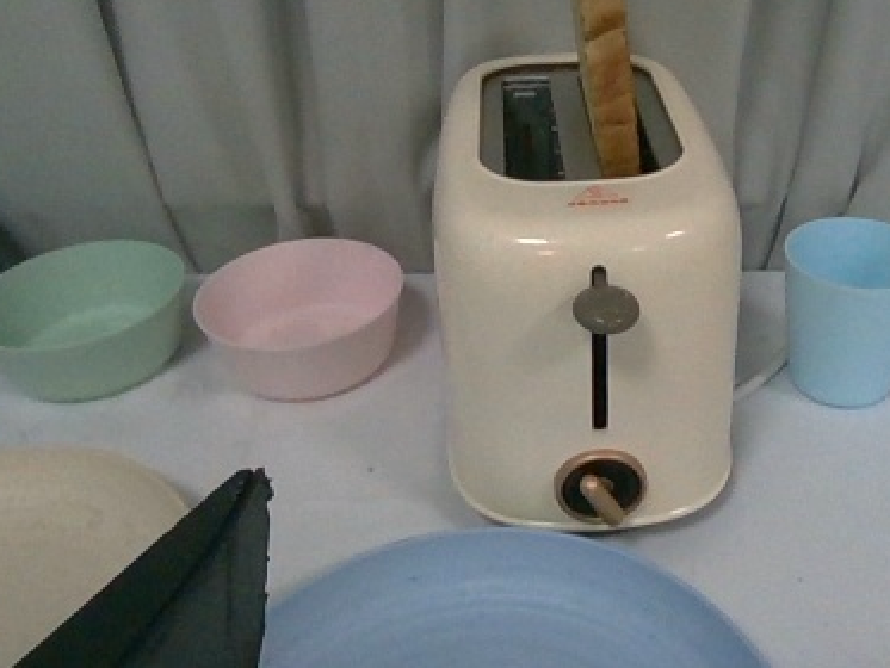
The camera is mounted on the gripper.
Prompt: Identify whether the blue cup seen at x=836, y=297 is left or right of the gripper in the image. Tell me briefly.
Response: Relative to my fingers, the blue cup seen at x=836, y=297 is on my right.

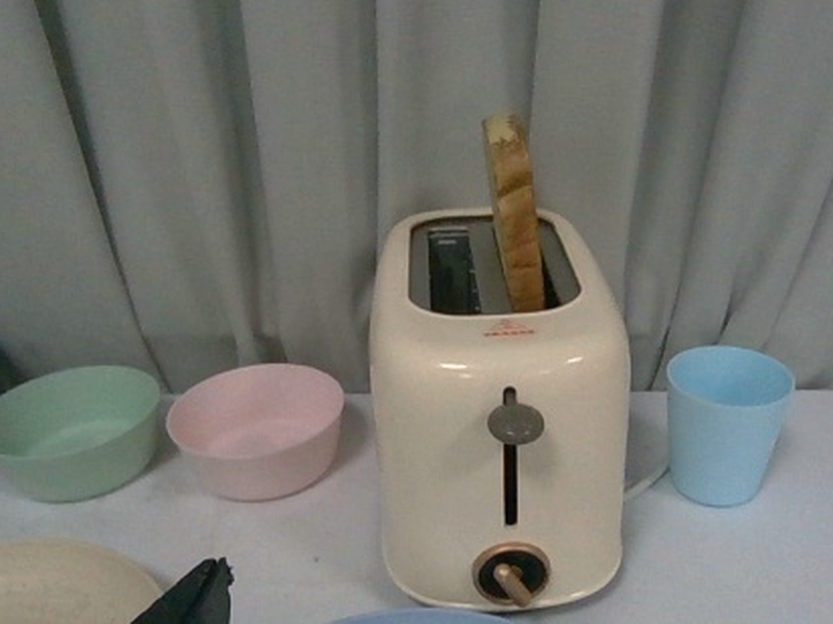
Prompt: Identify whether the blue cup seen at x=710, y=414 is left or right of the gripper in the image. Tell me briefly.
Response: Relative to my fingers, the blue cup seen at x=710, y=414 is on my right.

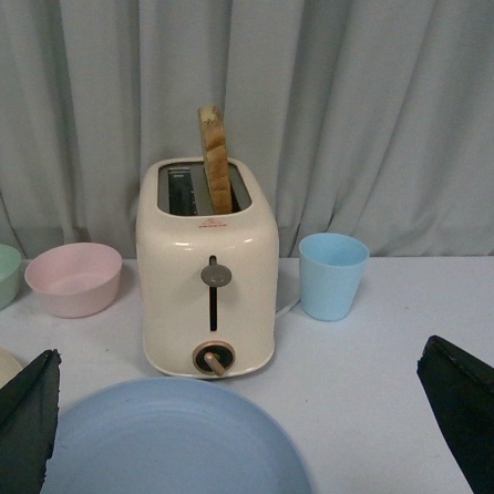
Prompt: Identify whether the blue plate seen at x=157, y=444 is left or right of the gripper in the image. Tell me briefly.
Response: Relative to my fingers, the blue plate seen at x=157, y=444 is on my left.

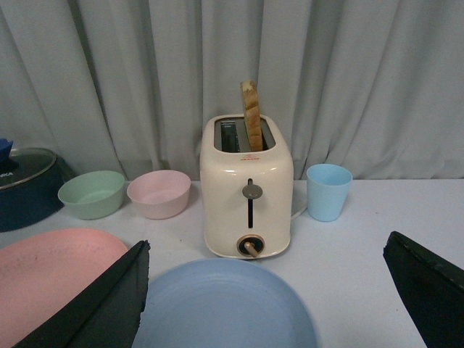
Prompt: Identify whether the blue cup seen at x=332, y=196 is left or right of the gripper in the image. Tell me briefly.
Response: Relative to my fingers, the blue cup seen at x=332, y=196 is on my right.

